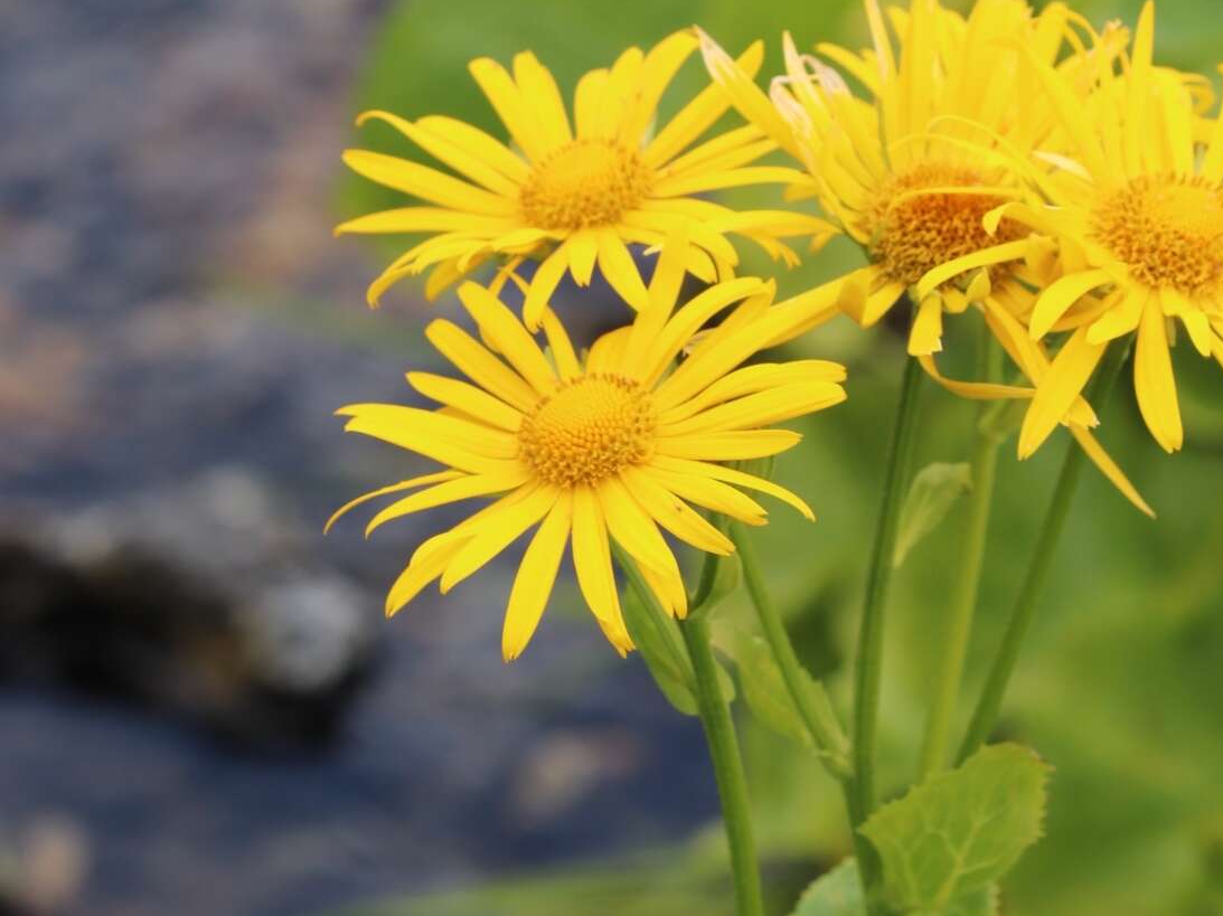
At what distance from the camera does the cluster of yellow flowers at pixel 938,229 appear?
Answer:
Approximately 15 inches.
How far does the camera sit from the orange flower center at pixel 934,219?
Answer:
Depth: 15 inches.
